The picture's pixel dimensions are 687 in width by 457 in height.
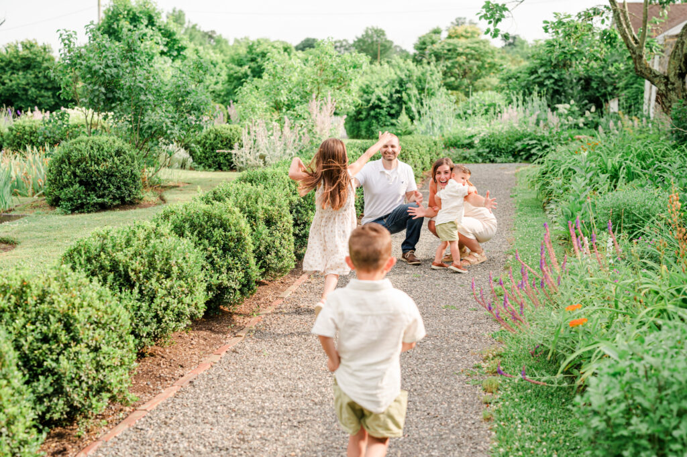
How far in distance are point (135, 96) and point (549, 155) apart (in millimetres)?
7705

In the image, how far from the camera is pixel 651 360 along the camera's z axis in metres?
1.94

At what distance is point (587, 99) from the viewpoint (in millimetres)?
19500

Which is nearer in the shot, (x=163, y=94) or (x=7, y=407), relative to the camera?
(x=7, y=407)

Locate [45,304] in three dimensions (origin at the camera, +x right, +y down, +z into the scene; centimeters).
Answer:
(-156, 40, 279)

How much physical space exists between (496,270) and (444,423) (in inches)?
124

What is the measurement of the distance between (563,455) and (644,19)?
807cm

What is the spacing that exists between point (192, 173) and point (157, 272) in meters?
9.74

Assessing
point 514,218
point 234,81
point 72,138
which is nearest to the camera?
point 514,218

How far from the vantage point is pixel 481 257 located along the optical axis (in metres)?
6.29

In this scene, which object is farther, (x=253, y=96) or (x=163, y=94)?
(x=253, y=96)

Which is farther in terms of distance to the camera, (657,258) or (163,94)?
(163,94)

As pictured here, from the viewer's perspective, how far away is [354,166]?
4.52 metres

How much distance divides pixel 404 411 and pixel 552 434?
96cm

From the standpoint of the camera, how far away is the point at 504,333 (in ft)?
13.6

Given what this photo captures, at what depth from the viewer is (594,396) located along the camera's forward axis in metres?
1.91

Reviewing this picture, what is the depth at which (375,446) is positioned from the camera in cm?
232

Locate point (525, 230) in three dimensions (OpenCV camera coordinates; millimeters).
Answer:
(2539, 23, 7402)

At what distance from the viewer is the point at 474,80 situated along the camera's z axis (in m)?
43.3

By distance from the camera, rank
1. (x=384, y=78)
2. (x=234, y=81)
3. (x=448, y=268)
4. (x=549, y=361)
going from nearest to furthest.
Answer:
(x=549, y=361) → (x=448, y=268) → (x=384, y=78) → (x=234, y=81)

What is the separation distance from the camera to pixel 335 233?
4500 millimetres

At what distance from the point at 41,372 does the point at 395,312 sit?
1.86 metres

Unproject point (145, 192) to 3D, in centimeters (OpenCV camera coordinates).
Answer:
(-355, -64, 952)
